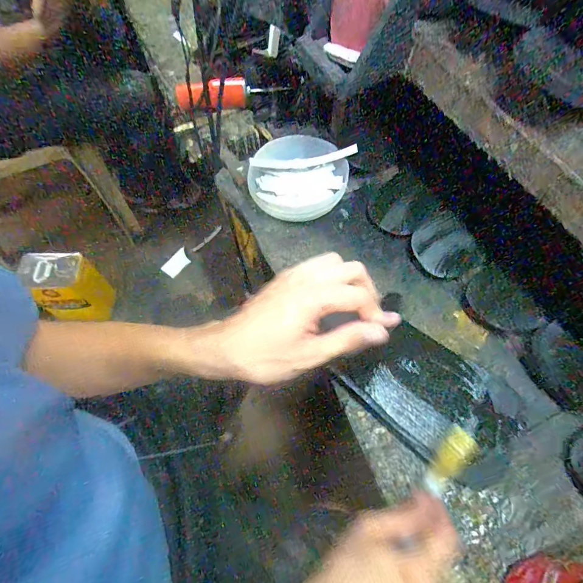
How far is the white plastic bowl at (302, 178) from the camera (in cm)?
55.7
